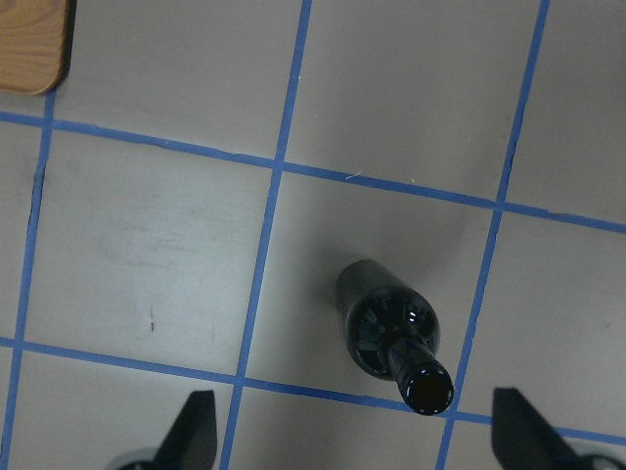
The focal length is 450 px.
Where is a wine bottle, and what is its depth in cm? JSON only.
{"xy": [392, 323], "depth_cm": 31.9}
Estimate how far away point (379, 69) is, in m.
0.469
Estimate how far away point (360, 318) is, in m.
0.336
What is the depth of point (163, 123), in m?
0.468
